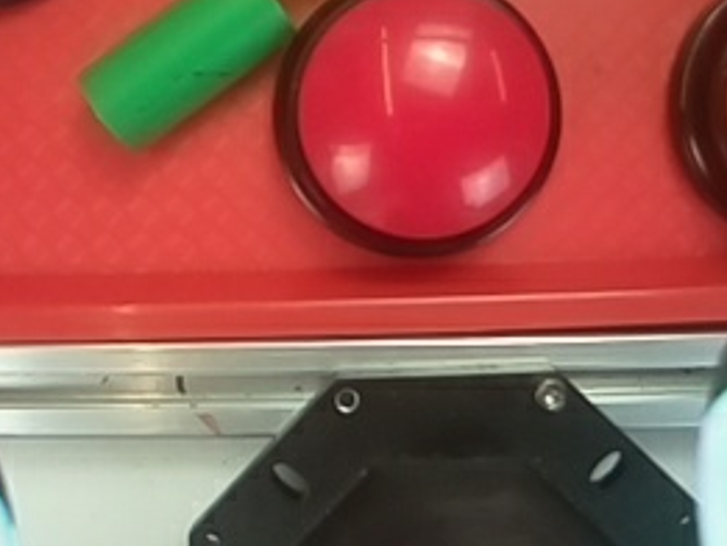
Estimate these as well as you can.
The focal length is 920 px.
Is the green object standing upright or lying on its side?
It is lying on its side.
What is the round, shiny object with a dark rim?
It looks like a big red dome push button.
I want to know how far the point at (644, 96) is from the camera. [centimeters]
About 28.3cm from the camera.
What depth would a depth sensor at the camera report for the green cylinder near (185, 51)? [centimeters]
I'd say 25.6cm.
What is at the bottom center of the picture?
A black angular plate with screws and slots
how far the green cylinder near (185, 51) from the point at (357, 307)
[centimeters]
Best guess: 9.1cm.
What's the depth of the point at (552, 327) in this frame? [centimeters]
Depth: 28.6cm.
